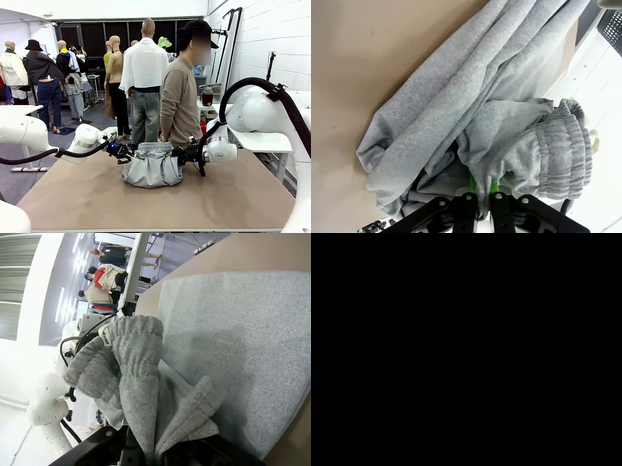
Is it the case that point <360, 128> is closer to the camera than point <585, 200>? yes
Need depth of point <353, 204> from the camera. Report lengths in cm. 15.3cm.
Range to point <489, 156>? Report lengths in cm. Estimated at 12.2cm.
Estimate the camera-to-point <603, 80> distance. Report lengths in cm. Roughly 120.2cm from the viewpoint.
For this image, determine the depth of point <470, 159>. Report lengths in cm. 11.9cm from the camera.
